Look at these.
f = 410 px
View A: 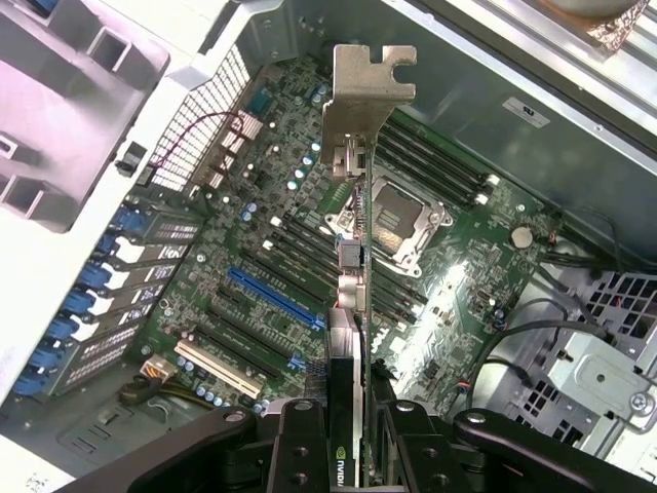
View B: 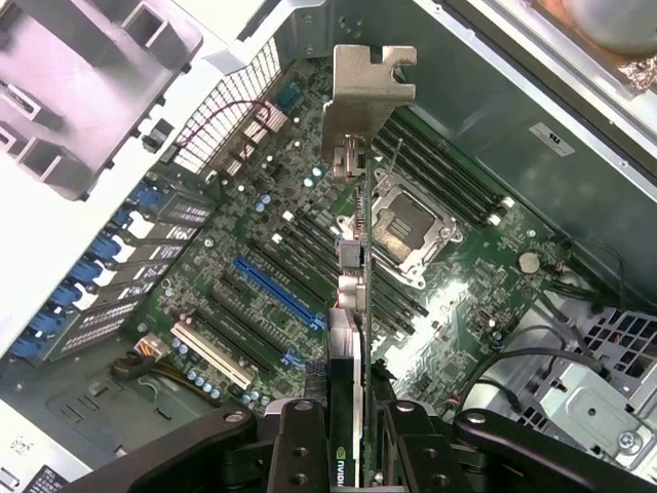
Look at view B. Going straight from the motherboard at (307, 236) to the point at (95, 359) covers 0.200 metres.
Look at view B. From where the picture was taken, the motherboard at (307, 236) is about 0.371 metres away.
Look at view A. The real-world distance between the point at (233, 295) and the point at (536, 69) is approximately 0.289 metres.
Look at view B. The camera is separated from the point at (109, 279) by 0.273 metres.
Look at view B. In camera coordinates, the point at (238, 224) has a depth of 0.372 metres.
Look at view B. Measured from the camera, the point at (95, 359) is 0.316 metres away.
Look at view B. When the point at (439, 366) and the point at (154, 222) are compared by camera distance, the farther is the point at (439, 366).
